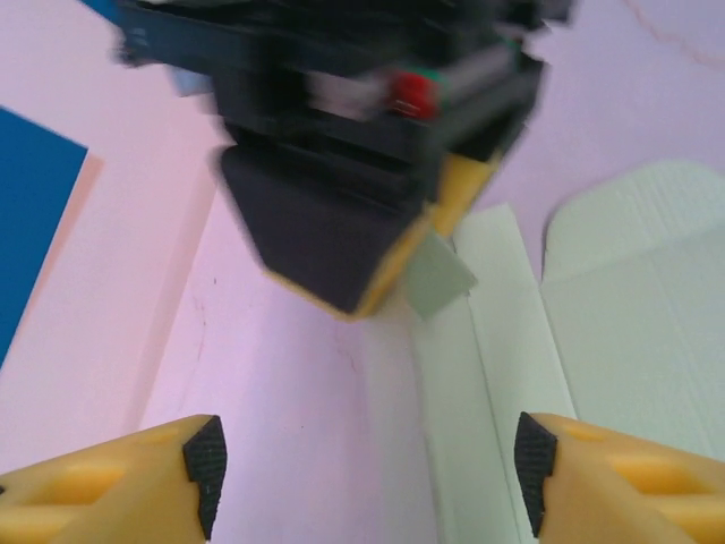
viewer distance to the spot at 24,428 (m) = 0.382
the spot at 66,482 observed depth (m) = 0.070
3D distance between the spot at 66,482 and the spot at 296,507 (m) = 0.256
